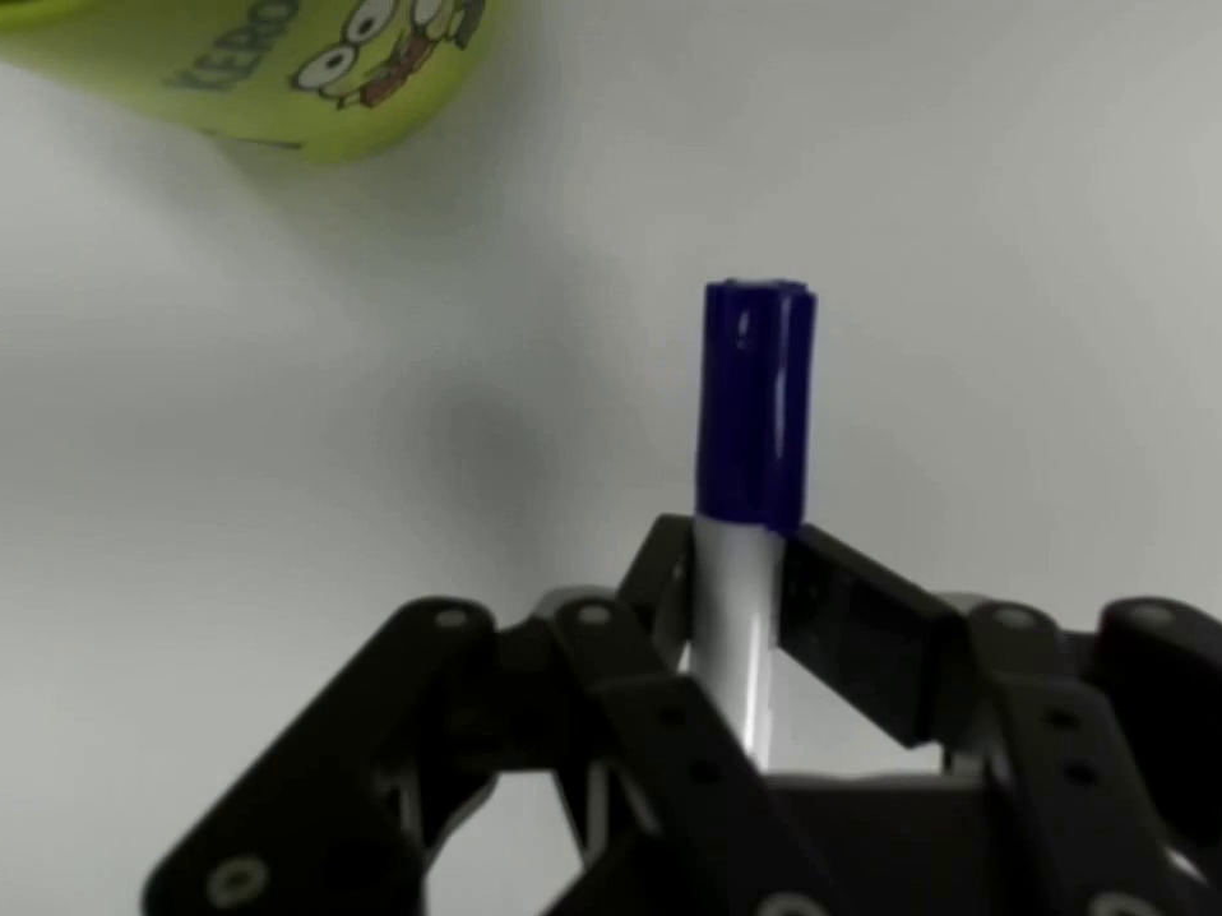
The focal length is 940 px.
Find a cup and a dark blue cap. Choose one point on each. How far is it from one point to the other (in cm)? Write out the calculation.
Cup: pixel (316, 78), depth ≈ 14.6 cm
Dark blue cap: pixel (759, 310), depth ≈ 14.8 cm
Gap across the image ≈ 7.8 cm
Depth gap = 14.8 - 14.6 = 0.2 cm
Distance = √(gap across the image² + depth gap²) = √(7.8² + 0.2²) = 7.8 cm
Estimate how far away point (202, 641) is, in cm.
22.0
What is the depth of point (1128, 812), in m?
0.082
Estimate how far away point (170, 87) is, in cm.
13.1
